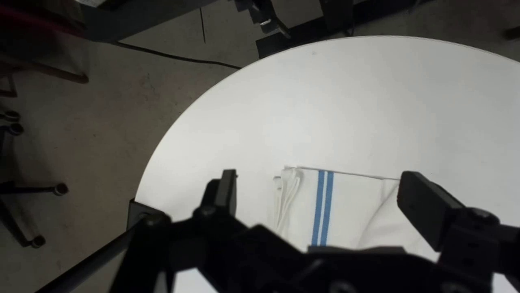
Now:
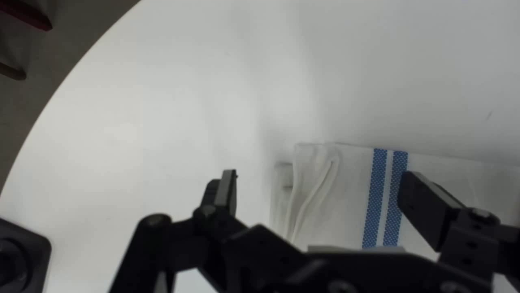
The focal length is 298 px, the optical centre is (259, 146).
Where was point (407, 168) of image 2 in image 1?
[333, 183]
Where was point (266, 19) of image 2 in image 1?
[265, 108]
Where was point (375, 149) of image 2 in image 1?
[319, 171]
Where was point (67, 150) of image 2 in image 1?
[169, 169]
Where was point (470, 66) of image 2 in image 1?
[360, 134]
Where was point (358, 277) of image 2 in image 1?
on the gripper
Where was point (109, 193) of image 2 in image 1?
[192, 190]
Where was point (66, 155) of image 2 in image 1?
[169, 172]
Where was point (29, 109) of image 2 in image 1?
[94, 106]
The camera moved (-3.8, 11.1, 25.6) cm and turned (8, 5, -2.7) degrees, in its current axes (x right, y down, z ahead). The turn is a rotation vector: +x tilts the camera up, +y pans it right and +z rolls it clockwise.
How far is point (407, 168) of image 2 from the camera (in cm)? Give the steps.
Same point in image 1: (333, 183)
Lens distortion: small
Without the rotation = (333, 183) rotated by (-8, -5, 2.7) degrees = (305, 228)
Parallax in x = 305 - 407 = -102 px
Pixels from centre = 305 - 259 = 46 px
Depth = (focal length * move right - pixels from centre * move ahead) / parallax = (298 * (-3.8) - 46 * 25.6) / (-102) = (-1132.4 - 1177.6) / (-102) = -2310 / (-102) = 22.6 cm
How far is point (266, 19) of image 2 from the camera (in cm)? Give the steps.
Same point in image 1: (265, 108)
Lens distortion: small
Without the rotation = (265, 108) rotated by (-8, -5, 2.7) degrees = (240, 150)
Parallax in y = 150 - 19 = 131 px
Pixels from centre = 150 - 146 = 4 px
Depth = (focal length * move down - pixels from centre * move ahead) / parallax = (298 * 11.1 - 4 * 25.6) / 131 = (3307.8 - 102.4) / 131 = 3205.4 / 131 = 24.5 cm
